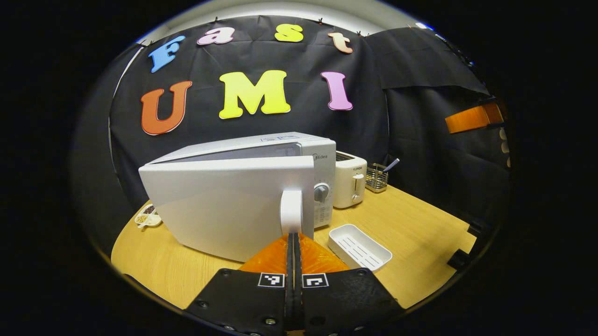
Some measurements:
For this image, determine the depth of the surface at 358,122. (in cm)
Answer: 78.2 centimeters.
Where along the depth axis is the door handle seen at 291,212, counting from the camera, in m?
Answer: 0.131 meters.
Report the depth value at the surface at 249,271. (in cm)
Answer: 6.7 centimeters.
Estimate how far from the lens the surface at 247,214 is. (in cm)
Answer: 16.5 centimeters.
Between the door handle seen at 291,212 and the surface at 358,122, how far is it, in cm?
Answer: 83.0 centimeters.
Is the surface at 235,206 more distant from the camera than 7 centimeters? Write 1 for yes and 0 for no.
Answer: 1
